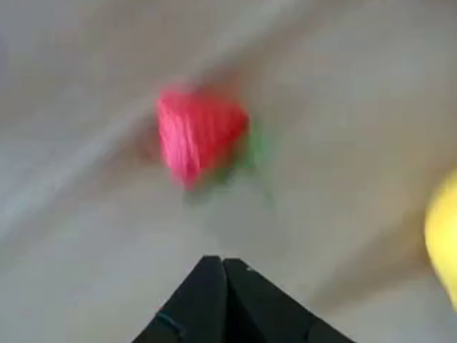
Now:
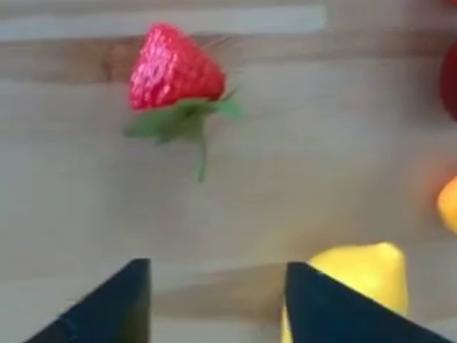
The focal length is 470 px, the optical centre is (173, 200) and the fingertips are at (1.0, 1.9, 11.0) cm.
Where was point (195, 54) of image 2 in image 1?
[204, 105]
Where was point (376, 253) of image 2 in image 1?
out of view
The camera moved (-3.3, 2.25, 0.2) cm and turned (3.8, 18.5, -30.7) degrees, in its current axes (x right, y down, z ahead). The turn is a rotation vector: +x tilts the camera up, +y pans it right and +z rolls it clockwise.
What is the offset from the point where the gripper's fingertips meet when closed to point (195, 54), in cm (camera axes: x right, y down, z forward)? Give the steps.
In image 1: (204, 105)
Lens distortion: small
Corrected for the turn = (204, 105) rotated by (-3.8, -18.5, 30.7) degrees = (94, 124)
Parallax in x = 94 − 195 = -101 px
Pixels from centre = 94 − 173 = -79 px
Depth = (focal length × move right − pixels from centre × move ahead) / parallax = (470 × (-3.3) − (-79) × 0.2) / (-101) = (-1551 − (-15.8)) / (-101) = -1535.2 / (-101) = 15.2 cm
Right of the camera = (x − centre x) × depth / focal length = (195 − 173) × 15.2 / 470 = 0.7 cm
Down from the camera = (y − centre y) × depth / focal length = (54 − 200) × 15.2 / 470 = -4.7 cm
Offset = (right, down, depth) − fingertips = (0.7, -4.7, 15.2) − (1.0, 1.9, 11.0) = (-0.3, -6.6, 4.2) cm
Between the fingers? no
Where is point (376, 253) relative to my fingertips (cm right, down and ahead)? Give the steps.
In image 1: out of view, so can't triangulate
Depth by eye ≈ 17.9 cm
Right of the camera = (x − centre x) × depth / focal length = (376 − 173) × 17.9 / 470 = 7.7 cm
Down from the camera = (y − centre y) × depth / focal length = (253 − 200) × 17.9 / 470 = 2.0 cm
Offset = (right, down, depth) − fingertips = (7.7, 2.0, 17.9) − (1.0, 1.9, 11.0) = (6.7, 0.1, 6.9) cm
Between the fingers? no
